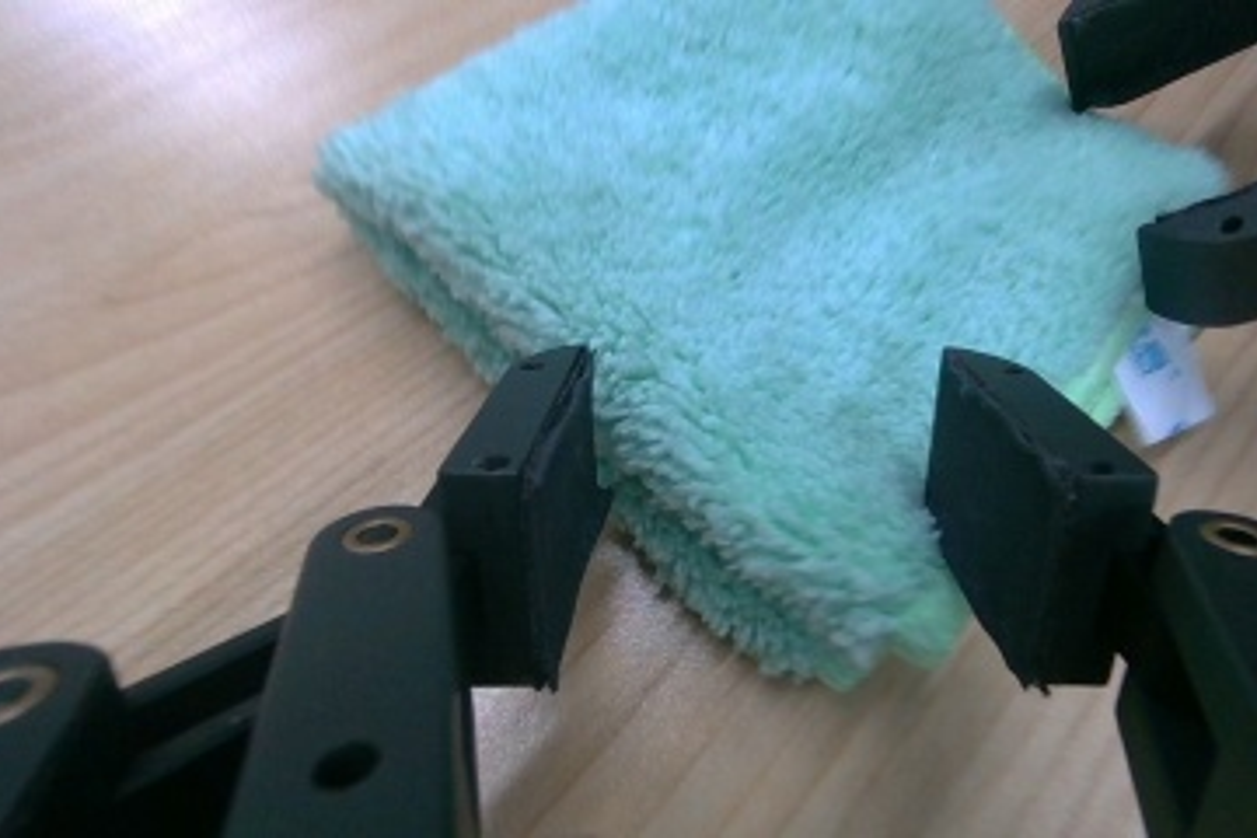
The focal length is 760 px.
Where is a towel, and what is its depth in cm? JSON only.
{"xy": [762, 193], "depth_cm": 12.0}
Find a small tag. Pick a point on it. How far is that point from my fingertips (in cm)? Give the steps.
Where the fingertips would meet: pixel (783, 432), depth: about 11.2 cm
Small tag: pixel (1160, 378), depth: about 13.0 cm
Ahead = object depth - fingertip depth = 13.0 - 11.2 = 1.8 cm
Right of the fingertips: about 6.7 cm
Down from the fingertips: about -0.9 cm
Total distance = sqrt(ahead^2 + right^2 + down^2) = sqrt(1.8^2 + 6.7^2 + (-0.9)^2) = 7.0 cm
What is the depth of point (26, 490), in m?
0.117
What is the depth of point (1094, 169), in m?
0.142
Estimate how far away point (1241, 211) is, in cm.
11.0
